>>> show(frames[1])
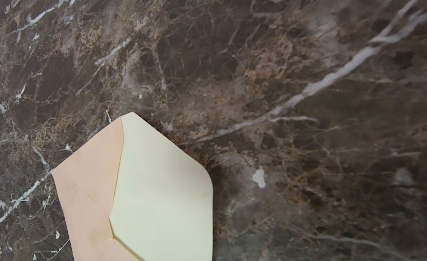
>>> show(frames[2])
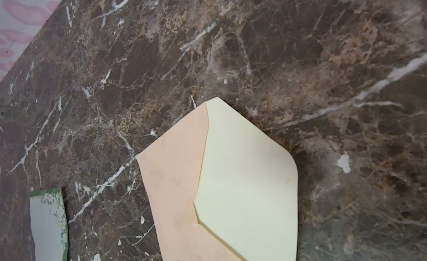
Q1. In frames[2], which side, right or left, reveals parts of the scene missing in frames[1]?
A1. left

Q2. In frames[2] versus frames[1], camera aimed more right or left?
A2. left

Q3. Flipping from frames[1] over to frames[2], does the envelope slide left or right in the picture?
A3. right

